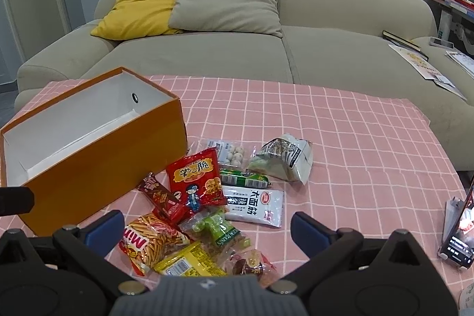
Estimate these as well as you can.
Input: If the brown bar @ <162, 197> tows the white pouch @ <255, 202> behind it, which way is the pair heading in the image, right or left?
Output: left
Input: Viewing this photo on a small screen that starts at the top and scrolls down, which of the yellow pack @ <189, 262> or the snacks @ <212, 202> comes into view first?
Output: the snacks
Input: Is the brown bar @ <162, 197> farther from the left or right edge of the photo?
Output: right
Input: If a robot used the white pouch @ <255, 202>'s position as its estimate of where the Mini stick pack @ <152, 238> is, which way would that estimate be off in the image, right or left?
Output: right
